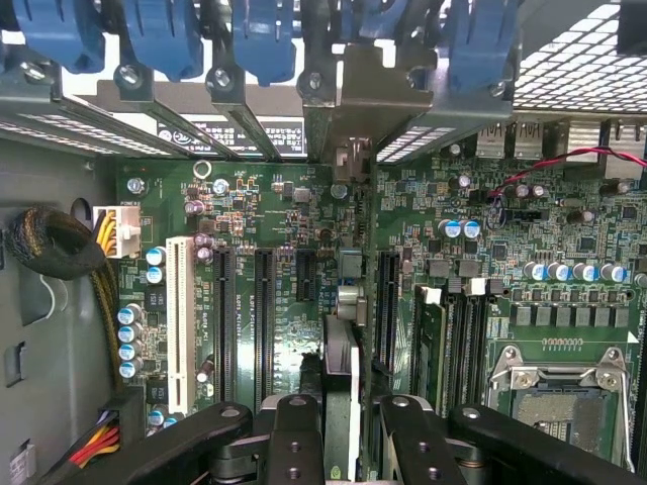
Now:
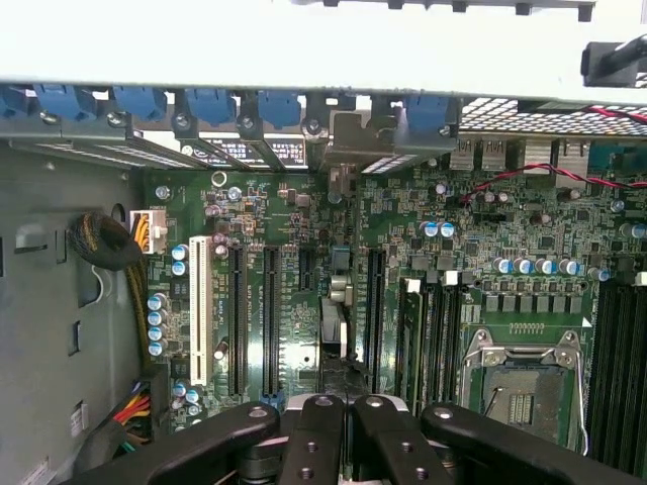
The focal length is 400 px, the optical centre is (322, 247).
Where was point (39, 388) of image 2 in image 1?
out of view
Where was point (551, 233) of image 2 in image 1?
[592, 234]
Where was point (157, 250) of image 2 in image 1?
[128, 253]
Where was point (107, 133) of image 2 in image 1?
[23, 92]
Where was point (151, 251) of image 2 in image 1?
[119, 254]
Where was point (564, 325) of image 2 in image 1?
[606, 341]
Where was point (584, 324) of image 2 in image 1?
[630, 340]
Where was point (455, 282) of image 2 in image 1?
[482, 291]
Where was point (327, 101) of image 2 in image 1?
[333, 48]
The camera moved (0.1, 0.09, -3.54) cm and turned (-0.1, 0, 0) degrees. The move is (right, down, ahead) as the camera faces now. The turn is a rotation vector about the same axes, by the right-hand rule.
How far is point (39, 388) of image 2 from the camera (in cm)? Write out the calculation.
Match in image 1: out of view, so can't triangulate
Estimated depth ≈ 15.6 cm
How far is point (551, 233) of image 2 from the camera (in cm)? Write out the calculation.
Match in image 1: (592, 234)
Lens distortion: small
With the camera's turn undone = (592, 234) rotated by (0.1, 0, 0) degrees = (592, 233)
Shift in x = 592 - 551 = 41 px
Pixels from centre = 592 - 322 = 270 px
Depth = (focal length · move right - pixels from centre · move ahead) / shift = (400 · 0.1 - 270 · (-3.54)) / 41 = (40 - (-955.8)) / 41 = 995.8 / 41 = 24.3 cm
